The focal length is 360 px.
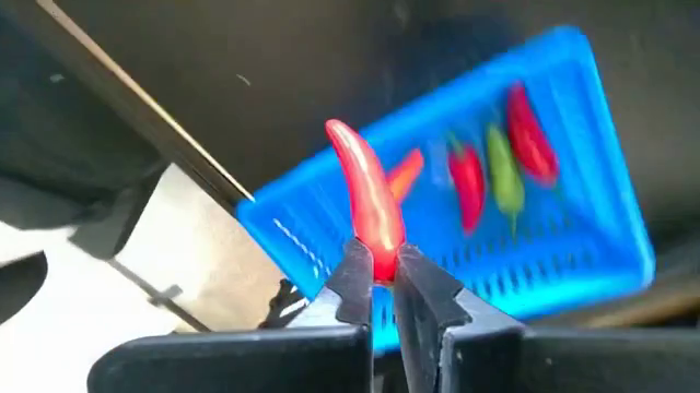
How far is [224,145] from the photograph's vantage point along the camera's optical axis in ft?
0.733

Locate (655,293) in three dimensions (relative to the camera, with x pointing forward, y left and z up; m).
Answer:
(0.203, -0.173, -0.054)

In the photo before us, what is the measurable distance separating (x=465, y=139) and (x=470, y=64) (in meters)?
0.037

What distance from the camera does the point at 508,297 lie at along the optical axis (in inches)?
7.31

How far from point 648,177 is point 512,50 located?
0.100 metres

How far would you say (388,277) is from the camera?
93 mm

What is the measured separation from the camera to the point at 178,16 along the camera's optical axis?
186 mm

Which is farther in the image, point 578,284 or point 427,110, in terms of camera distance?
point 578,284

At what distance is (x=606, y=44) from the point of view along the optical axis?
157 millimetres

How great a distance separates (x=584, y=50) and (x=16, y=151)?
45.2 centimetres

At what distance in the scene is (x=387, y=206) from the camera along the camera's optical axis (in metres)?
0.106

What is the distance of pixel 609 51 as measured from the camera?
6.25 inches

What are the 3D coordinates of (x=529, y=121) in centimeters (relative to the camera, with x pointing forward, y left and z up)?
(16.1, -8.0, 3.5)

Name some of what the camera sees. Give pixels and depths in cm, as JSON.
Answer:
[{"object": "blue basket", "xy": [580, 131], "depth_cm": 13.6}]

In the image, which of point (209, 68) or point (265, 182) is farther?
point (265, 182)

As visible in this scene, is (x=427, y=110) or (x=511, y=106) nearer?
(x=427, y=110)

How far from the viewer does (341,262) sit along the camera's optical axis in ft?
0.286

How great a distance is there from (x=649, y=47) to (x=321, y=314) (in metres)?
0.186
